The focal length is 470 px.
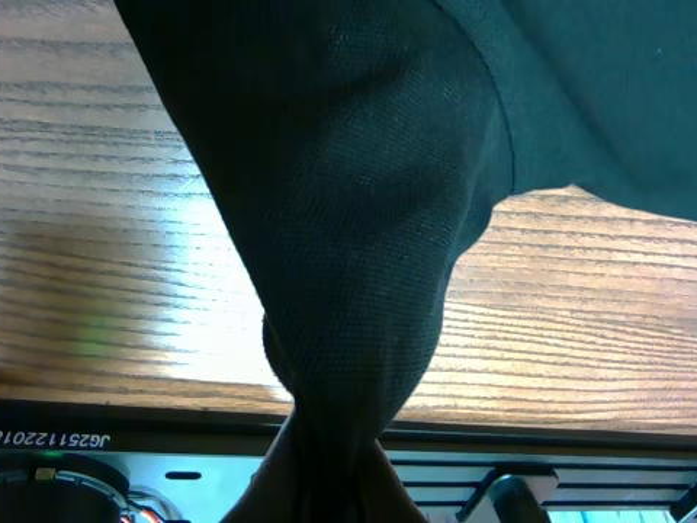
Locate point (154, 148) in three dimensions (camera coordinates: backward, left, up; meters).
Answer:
(-0.156, 0.065, 0.038)

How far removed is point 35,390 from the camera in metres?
0.20

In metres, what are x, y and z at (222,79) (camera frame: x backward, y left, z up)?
(-0.140, 0.038, 0.055)

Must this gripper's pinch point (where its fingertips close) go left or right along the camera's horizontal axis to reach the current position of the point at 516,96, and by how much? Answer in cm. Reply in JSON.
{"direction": "right", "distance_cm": 6.4}

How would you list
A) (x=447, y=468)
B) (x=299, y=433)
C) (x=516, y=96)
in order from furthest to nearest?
(x=447, y=468) → (x=516, y=96) → (x=299, y=433)

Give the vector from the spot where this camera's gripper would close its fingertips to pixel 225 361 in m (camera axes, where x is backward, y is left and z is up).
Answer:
(-0.120, 0.052, -0.012)

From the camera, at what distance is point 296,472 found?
0.215 feet

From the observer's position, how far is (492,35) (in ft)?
0.52

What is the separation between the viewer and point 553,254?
0.712 ft

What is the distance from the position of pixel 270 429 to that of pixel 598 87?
20.9 cm

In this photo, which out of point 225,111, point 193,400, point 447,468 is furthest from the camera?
point 447,468

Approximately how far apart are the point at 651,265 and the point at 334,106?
0.599 ft

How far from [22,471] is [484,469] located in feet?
0.76

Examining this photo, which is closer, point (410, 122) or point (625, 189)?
point (410, 122)

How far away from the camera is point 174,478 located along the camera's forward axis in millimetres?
216

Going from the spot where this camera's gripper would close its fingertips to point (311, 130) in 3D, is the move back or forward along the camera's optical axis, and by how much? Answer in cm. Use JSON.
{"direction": "forward", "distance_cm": 4.3}

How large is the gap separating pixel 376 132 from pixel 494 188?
0.211ft

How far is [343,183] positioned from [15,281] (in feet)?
0.44

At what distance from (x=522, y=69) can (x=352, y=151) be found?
7.4cm

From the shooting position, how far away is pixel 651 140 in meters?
0.19

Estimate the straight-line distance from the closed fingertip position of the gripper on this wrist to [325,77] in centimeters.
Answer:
10.1

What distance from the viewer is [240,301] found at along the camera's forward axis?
0.20 m

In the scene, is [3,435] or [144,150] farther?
[3,435]

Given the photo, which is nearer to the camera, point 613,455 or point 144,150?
point 144,150

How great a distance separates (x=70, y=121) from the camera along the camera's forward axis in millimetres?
146

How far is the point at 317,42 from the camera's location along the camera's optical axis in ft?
0.46

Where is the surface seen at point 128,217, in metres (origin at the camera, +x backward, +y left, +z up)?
(-0.168, 0.080, 0.016)
